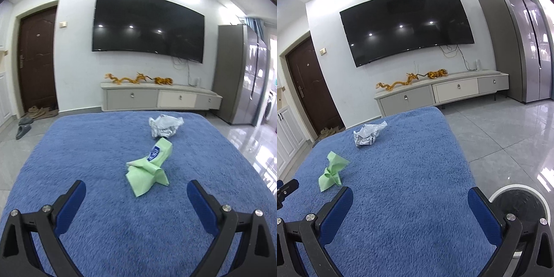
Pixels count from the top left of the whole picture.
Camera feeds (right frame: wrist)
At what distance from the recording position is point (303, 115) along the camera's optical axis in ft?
6.31

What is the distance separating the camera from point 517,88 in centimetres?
140.5

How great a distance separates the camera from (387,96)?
1386mm

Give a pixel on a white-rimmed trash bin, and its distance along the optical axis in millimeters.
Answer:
(521, 205), 351 millimeters

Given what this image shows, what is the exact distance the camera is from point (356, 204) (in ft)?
0.70

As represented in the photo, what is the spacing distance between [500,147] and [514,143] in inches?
5.72

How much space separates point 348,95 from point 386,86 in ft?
1.71

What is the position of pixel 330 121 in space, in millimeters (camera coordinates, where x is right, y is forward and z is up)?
(-1581, 2196, 356)

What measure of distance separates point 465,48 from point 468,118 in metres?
1.04

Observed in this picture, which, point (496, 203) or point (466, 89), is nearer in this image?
point (496, 203)

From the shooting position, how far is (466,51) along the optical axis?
4.946 feet

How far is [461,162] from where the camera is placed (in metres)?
0.24

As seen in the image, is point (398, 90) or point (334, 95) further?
point (334, 95)

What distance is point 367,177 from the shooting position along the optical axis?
0.881ft

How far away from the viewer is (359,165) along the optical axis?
313mm

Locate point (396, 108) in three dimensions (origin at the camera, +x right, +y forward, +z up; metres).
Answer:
(-0.200, 1.479, 0.336)

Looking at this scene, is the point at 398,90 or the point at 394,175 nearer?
the point at 394,175

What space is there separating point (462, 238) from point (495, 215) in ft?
0.33
